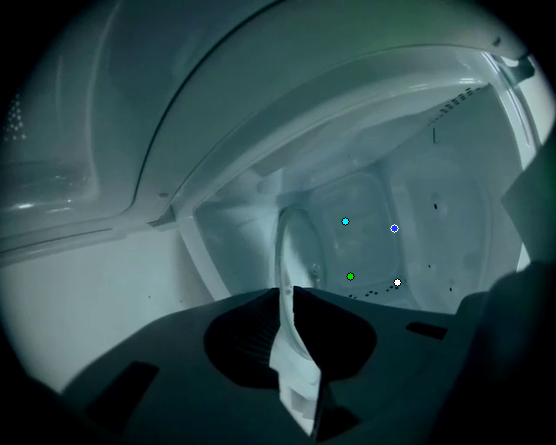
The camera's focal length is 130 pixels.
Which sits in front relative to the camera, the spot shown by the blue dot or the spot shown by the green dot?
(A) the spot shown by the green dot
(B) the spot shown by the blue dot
(B)
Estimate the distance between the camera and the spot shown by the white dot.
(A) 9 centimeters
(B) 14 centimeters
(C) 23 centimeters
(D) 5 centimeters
(C)
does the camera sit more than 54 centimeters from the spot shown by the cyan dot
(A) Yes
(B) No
(B)
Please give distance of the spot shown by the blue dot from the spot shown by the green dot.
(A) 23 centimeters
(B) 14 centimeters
(B)
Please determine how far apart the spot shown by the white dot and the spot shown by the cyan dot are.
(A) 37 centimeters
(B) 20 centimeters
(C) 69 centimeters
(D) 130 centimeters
(B)
